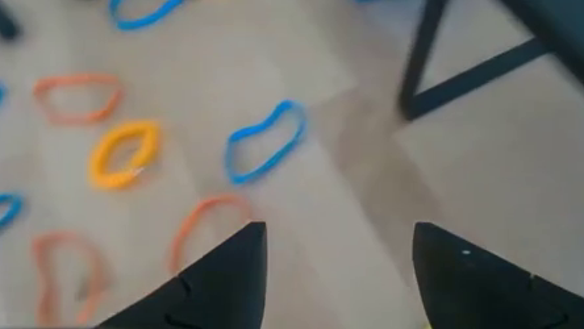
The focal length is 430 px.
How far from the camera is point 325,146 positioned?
30.4 centimetres

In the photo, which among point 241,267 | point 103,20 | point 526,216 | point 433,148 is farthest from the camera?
point 103,20

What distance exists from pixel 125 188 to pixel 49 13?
199 millimetres

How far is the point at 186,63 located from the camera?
34.8 cm

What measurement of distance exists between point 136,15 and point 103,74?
6.4cm

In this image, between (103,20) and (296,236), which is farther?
(103,20)

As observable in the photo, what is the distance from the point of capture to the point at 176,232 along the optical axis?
28.8 centimetres

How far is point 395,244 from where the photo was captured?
0.270 m

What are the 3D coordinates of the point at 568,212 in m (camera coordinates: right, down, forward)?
(0.178, 0.031, 0.266)

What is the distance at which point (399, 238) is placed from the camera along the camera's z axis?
0.271 meters

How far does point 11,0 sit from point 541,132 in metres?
0.464

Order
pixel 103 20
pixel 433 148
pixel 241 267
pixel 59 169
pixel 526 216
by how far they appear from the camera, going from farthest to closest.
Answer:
pixel 103 20 → pixel 59 169 → pixel 433 148 → pixel 526 216 → pixel 241 267

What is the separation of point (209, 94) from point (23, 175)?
149 mm

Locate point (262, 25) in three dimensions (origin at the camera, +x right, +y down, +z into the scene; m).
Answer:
(-0.024, -0.116, 0.357)

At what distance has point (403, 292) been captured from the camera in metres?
0.257

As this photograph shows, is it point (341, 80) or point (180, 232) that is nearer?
point (180, 232)

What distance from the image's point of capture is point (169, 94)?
33.7cm

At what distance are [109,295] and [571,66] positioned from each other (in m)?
0.276

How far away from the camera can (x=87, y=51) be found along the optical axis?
36.3 centimetres

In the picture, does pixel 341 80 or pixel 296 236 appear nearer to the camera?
pixel 296 236

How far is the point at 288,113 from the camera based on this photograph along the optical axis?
1.044 ft

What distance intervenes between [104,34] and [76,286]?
21.2 cm

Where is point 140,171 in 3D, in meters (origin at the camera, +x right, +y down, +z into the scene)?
(-0.109, 0.005, 0.309)
